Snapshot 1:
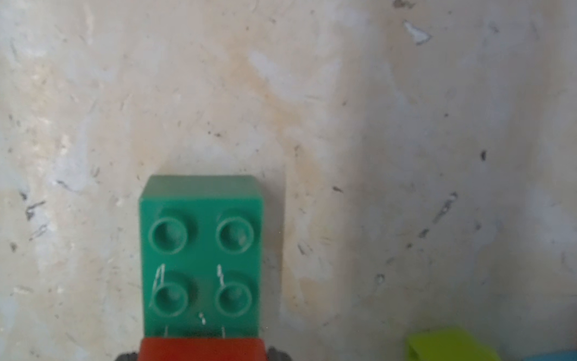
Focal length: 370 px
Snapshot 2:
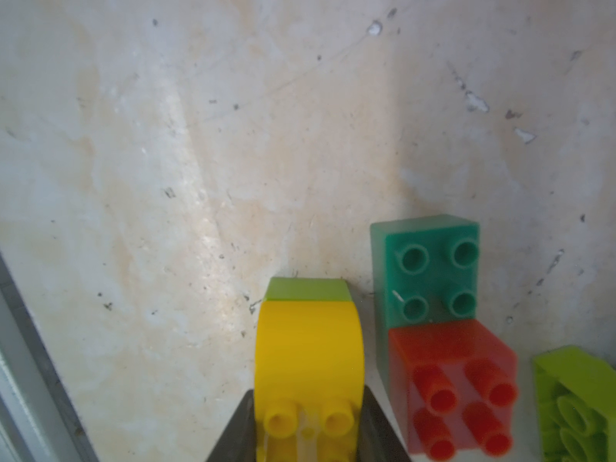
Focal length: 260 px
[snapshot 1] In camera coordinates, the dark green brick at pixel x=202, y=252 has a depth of 8.8 centimeters.
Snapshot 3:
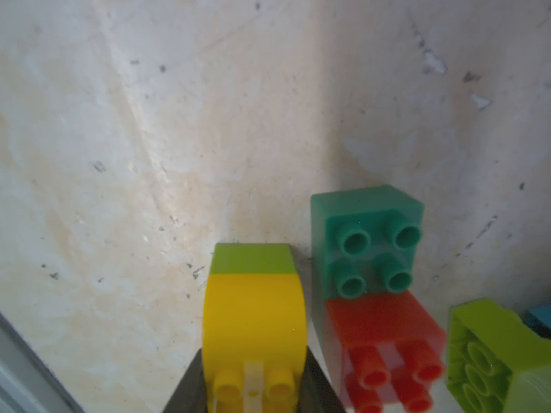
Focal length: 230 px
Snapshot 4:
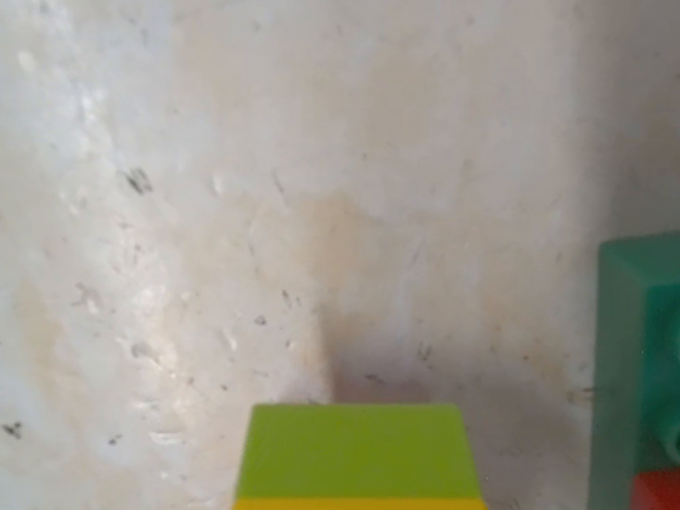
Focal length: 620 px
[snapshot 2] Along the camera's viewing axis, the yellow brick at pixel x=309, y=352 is 7.0 centimeters out.
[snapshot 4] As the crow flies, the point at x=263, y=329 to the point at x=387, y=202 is 3.2 centimeters.
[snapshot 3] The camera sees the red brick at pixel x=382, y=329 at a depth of 7.1 centimeters.
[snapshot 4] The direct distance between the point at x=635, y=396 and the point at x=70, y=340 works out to 10.0 centimeters.
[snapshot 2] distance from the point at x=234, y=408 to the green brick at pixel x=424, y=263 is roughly 10.6 centimeters
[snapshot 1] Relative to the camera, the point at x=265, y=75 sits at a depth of 10.1 centimeters.
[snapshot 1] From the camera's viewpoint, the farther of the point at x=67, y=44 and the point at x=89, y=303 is the point at x=89, y=303.
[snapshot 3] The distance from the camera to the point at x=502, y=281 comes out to 10.7 centimeters.
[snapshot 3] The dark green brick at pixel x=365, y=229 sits 7.1 centimeters from the camera.
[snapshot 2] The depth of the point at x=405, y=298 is 8.5 centimeters.
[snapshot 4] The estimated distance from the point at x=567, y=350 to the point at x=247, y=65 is 7.3 centimeters.
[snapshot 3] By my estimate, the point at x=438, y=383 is 13.3 centimeters from the camera.
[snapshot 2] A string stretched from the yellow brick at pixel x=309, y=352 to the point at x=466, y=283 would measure 5.8 centimeters.
